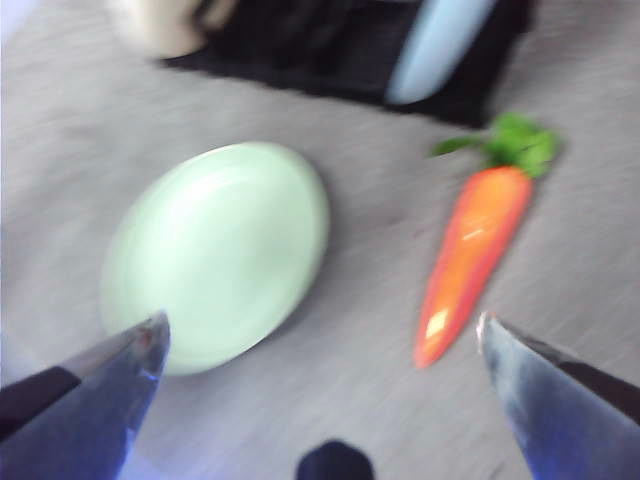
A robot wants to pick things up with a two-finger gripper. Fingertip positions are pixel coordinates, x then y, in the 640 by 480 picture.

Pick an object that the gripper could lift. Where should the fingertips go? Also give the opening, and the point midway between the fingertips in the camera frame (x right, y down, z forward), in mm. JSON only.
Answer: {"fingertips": [[431, 257], [506, 283]], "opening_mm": 54, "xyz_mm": [98, 22, 317]}

